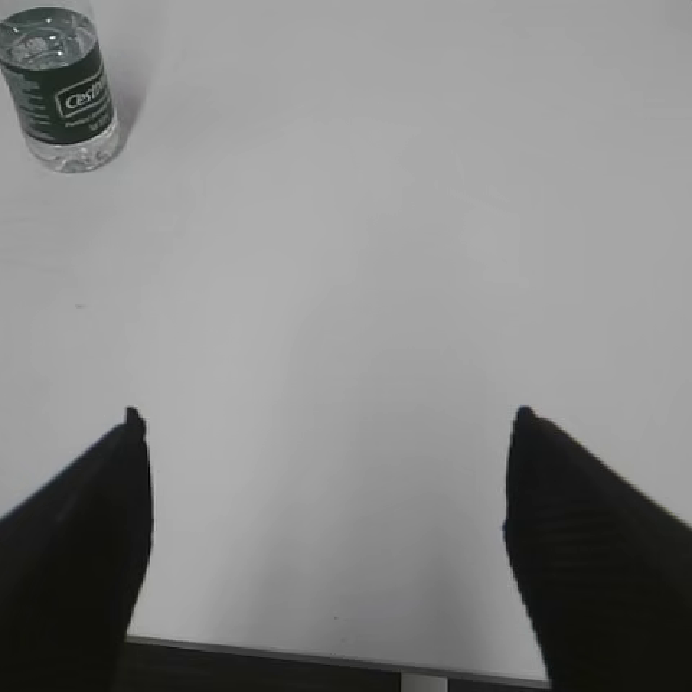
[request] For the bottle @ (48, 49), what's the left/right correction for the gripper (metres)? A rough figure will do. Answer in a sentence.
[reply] The lateral move that lines the hand up with the bottle @ (48, 49) is 0.15 metres to the left.
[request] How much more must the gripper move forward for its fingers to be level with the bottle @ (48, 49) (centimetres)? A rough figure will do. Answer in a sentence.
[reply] The bottle @ (48, 49) lies ahead of the gripper tips, along the gripper axis, by 32 centimetres.
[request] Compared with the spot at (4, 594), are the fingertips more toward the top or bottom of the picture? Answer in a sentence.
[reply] The fingertips are nearer the top of the picture than the spot at (4, 594).
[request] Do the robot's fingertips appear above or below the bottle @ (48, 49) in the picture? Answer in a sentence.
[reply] The robot's fingertips appear below the bottle @ (48, 49) in the picture.
